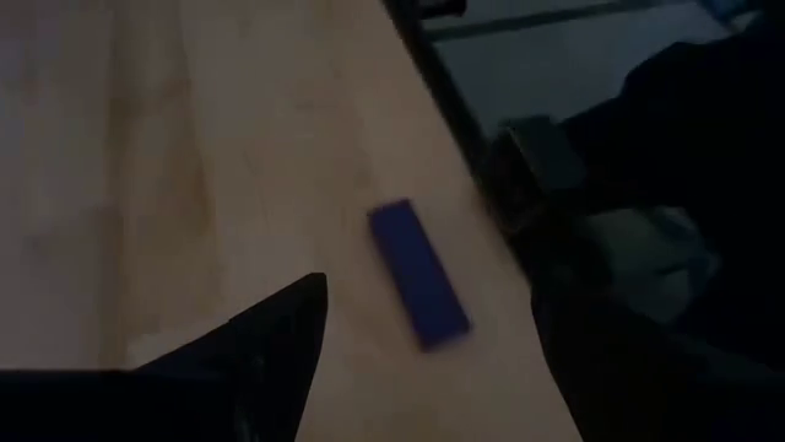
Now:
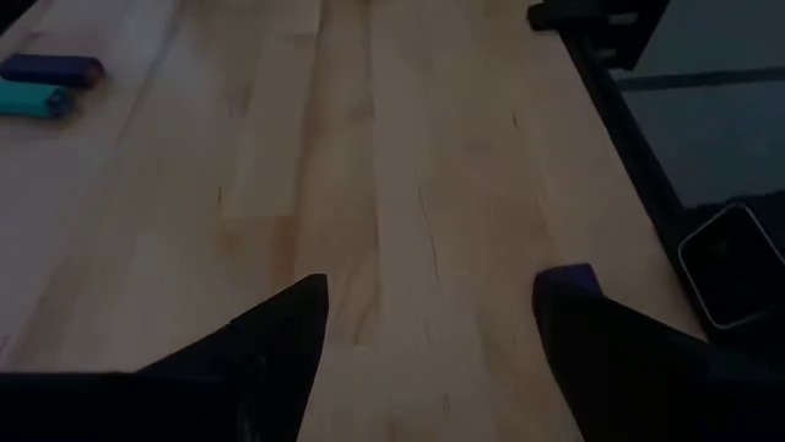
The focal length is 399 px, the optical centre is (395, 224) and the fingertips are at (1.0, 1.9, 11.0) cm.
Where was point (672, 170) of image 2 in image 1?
[477, 106]
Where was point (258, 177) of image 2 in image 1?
[66, 169]
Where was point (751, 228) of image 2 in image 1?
[515, 149]
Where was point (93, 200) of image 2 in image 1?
out of view
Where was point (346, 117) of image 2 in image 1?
[160, 92]
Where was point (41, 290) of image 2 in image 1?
out of view
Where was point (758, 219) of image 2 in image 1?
[520, 140]
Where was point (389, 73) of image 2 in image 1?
[204, 38]
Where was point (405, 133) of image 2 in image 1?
[227, 100]
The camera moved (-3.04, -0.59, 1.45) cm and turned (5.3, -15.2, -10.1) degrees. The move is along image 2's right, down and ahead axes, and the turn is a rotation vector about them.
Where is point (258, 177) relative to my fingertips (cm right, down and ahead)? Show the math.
Same point in image 1: (66, 169)
Lens distortion: small, but there's too little parallax to triangulate reliably
Depth ≈ 25.4 cm
Right of the camera = (x - centre x) · depth / focal length = (258 - 395) · 25.4 / 399 = -8.7 cm
Down from the camera = (y - centre y) · depth / focal length = (177 - 224) · 25.4 / 399 = -3.0 cm
From the fingertips = (right, down, depth) - fingertips = (-8.7, -3.0, 25.4) - (1.0, 1.9, 11.0) = (-9.7, -4.9, 14.4) cm
Between the fingers? no
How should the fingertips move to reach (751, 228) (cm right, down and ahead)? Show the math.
Same point in image 1: (515, 149)
Lens distortion: small
Corrected for the turn = (515, 149) rotated by (-5.3, 15.2, 10.1) degrees = (651, 214)
Shift in x = 651 - 751 = -100 px
Pixels from centre = 651 - 395 = 256 px
Depth = (focal length · move right - pixels from centre · move ahead) / shift = (399 · (-3.04) - 256 · 1.45) / (-100) = (-1212.96 - 371.2) / (-100) = -1584.16 / (-100) = 15.8 cm
Right of the camera ≈ 14.3 cm
Down from the camera ≈ 0.2 cm
From the fingertips = (right, down, depth) - fingertips = (14.3, 0.2, 15.8) - (1.0, 1.9, 11.0) = (13.3, -1.7, 4.8) cm
Between the fingers? no
